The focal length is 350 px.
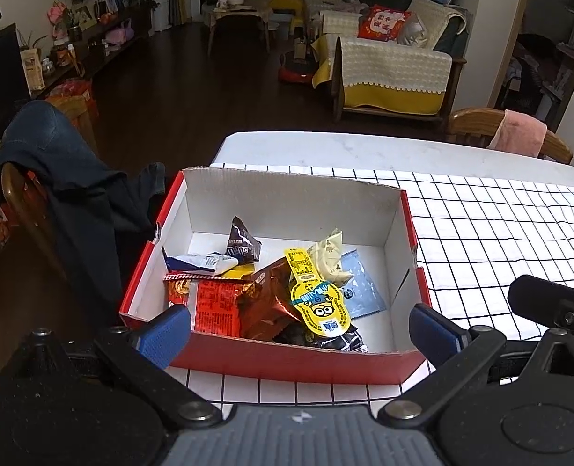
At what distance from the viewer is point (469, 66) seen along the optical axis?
184.2 centimetres

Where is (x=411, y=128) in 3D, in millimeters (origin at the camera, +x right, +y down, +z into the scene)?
(802, -674, 2094)

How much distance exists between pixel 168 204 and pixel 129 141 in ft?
5.999

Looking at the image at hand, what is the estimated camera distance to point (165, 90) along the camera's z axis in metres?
2.418

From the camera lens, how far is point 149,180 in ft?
3.051

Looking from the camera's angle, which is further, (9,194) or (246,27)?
(246,27)

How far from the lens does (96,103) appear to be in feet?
7.461

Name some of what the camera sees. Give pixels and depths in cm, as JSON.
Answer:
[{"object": "red box", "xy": [295, 364], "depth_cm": 29.4}, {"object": "checked tablecloth", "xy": [492, 230], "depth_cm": 50.8}, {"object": "snacks", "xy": [286, 287], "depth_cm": 34.8}]

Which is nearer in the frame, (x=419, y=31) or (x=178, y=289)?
(x=178, y=289)

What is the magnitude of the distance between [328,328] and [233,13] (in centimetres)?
321.3

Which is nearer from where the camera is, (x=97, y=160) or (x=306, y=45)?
(x=97, y=160)

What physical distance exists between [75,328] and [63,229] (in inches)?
24.10

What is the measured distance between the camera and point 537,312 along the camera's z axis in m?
0.115

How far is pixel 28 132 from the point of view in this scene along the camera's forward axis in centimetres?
59.9

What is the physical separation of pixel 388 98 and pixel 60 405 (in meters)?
2.168

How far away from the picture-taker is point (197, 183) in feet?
1.371

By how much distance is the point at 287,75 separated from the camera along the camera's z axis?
2468 mm

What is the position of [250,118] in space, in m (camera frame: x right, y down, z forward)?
(-0.232, -0.720, 2.118)
